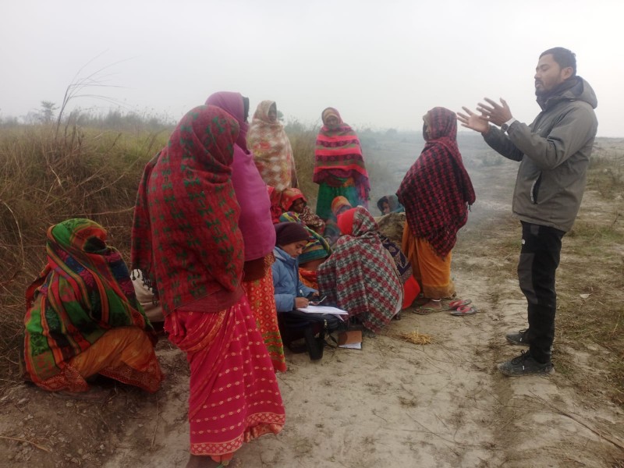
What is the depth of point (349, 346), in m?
3.678
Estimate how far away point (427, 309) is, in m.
4.508
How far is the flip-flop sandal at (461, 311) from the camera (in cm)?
439.1
